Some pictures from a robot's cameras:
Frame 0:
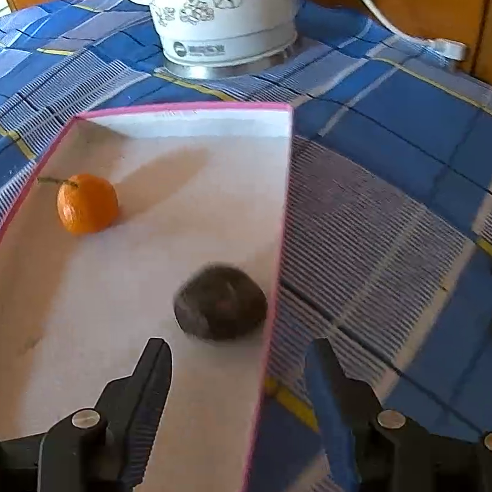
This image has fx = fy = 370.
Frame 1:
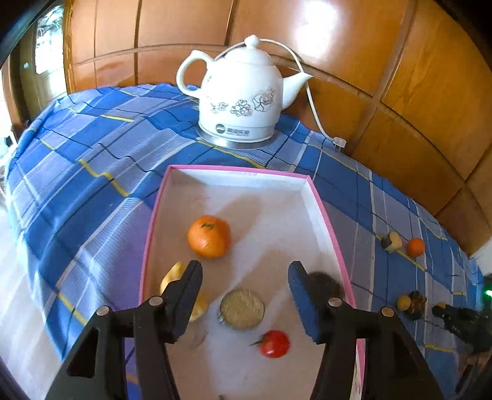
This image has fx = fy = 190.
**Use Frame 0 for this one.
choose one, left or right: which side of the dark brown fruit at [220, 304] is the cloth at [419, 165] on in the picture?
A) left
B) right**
B

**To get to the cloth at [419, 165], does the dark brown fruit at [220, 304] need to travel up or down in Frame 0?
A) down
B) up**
B

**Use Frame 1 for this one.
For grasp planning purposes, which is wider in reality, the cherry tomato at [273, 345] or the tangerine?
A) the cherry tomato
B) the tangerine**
B

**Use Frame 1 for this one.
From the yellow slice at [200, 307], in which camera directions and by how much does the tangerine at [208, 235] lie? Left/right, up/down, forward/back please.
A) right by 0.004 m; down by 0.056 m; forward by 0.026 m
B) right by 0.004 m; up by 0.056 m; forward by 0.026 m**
B

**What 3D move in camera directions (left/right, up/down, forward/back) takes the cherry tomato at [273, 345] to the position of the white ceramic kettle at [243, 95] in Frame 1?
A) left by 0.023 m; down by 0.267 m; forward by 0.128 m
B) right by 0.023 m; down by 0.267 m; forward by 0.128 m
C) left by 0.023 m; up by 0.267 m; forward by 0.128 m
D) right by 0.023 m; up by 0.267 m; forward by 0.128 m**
C

